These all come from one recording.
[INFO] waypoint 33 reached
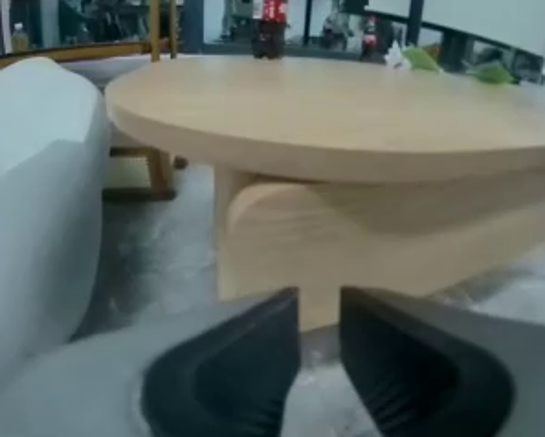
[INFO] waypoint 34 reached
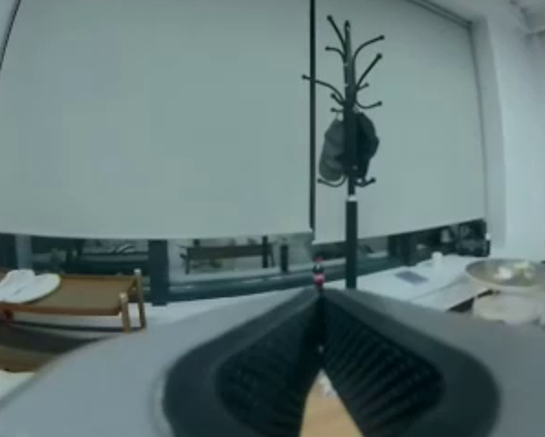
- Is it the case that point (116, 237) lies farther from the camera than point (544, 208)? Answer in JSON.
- {"value": false}
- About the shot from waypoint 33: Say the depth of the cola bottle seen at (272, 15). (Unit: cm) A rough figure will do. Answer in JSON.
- {"value_cm": 36}
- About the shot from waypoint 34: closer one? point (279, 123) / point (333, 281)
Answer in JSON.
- {"value": "point (279, 123)"}
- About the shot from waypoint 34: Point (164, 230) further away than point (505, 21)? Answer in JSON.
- {"value": false}
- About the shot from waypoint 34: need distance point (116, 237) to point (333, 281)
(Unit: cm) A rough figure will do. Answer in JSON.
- {"value_cm": 128}
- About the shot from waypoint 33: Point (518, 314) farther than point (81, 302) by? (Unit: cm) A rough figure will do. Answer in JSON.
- {"value_cm": 9}
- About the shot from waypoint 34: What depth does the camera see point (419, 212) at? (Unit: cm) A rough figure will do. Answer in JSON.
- {"value_cm": 187}
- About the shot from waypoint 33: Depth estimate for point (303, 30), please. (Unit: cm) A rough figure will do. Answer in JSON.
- {"value_cm": 130}
